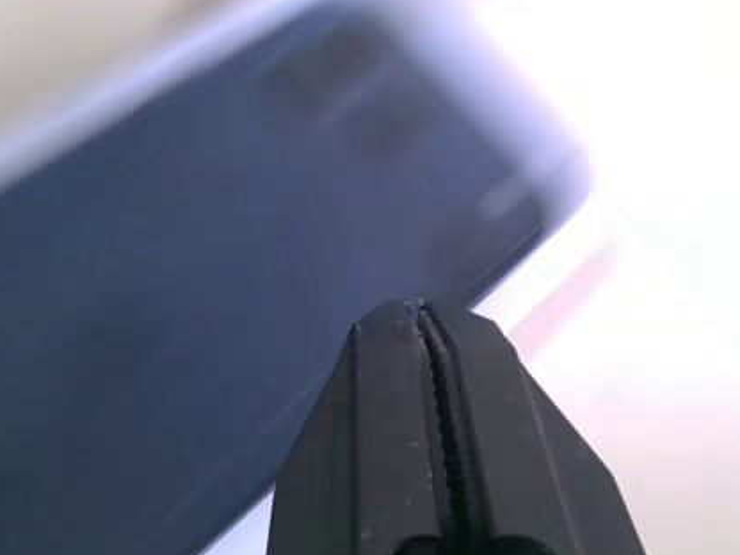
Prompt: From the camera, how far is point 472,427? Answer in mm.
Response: Point 472,427 sits about 66 mm away.

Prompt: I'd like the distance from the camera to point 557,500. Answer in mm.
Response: That's 61 mm.

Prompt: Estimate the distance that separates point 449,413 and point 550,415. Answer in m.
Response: It comes to 0.010 m.

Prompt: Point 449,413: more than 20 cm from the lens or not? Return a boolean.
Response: false

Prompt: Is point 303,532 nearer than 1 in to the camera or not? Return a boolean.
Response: false

